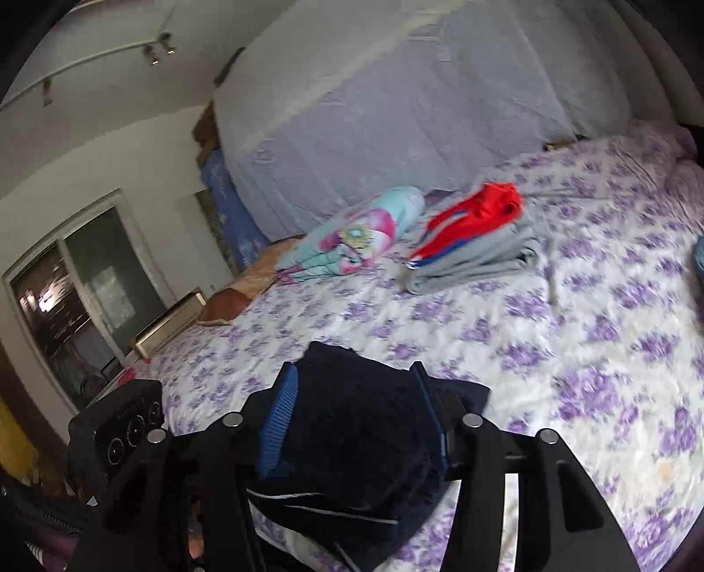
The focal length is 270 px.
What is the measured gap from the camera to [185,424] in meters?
0.403

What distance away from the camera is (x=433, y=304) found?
0.416 meters

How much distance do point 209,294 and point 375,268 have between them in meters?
1.573

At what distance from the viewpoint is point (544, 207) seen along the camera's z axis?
0.480 meters

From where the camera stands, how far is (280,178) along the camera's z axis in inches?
45.14

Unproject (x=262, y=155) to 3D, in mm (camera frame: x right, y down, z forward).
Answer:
(-434, -689, 1103)

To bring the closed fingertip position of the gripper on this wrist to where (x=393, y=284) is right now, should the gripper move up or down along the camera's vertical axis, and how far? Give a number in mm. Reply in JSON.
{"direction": "up", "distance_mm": 68}

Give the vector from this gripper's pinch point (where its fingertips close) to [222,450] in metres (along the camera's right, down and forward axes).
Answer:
(-0.038, 0.006, -0.068)

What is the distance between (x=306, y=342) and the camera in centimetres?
48.1

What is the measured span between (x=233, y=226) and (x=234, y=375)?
57.31 inches

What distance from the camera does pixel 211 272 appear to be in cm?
180.4

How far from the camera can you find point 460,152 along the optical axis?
72.8cm

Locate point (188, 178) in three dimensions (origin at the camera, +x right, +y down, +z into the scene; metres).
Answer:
(-1.243, -0.913, 1.605)

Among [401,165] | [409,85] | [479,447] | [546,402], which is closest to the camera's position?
[479,447]

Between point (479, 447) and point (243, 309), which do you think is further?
point (243, 309)

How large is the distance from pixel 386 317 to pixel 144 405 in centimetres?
37.9

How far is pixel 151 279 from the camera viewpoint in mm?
1507

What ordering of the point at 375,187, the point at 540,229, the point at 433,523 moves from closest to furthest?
the point at 433,523 < the point at 540,229 < the point at 375,187

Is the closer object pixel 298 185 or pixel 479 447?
pixel 479 447

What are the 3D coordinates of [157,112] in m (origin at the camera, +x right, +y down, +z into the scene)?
(-1.535, -1.469, 1.300)

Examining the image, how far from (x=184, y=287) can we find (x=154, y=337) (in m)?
0.432

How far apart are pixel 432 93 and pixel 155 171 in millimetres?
1858

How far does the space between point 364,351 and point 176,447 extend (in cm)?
34.4

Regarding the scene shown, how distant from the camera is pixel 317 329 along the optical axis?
512 mm

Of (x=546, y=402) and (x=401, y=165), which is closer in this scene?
(x=546, y=402)

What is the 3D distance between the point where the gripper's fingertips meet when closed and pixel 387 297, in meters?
0.393

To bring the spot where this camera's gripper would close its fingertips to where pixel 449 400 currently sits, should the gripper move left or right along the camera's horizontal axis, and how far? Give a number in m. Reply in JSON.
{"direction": "right", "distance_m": 0.033}
